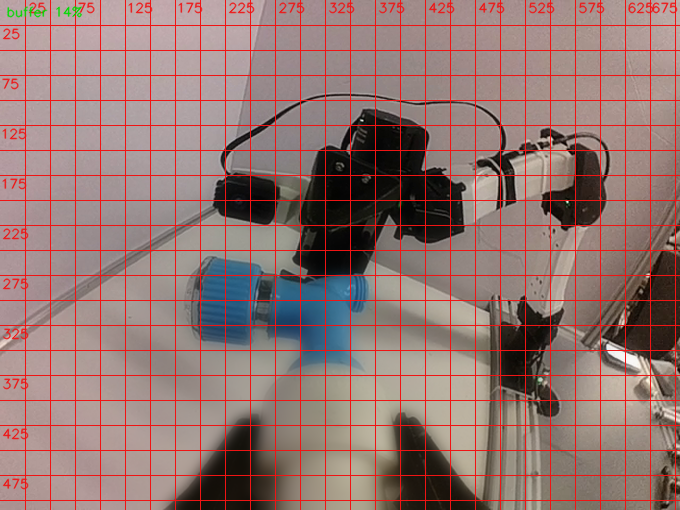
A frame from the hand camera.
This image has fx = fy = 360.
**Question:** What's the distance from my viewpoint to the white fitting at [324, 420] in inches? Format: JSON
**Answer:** {"value_in": 3.0}

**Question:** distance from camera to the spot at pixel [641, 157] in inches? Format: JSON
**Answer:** {"value_in": 22.2}

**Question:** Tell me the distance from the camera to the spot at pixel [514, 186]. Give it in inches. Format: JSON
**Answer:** {"value_in": 15.3}

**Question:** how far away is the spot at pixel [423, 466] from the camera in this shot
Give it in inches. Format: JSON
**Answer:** {"value_in": 2.7}

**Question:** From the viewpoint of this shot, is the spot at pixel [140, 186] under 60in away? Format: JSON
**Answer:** {"value": true}

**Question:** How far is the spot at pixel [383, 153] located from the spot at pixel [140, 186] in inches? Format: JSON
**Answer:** {"value_in": 20.7}

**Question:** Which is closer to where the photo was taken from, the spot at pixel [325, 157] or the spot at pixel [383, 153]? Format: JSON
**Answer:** {"value": "spot at pixel [325, 157]"}

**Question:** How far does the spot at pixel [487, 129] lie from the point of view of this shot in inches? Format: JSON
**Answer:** {"value_in": 26.6}

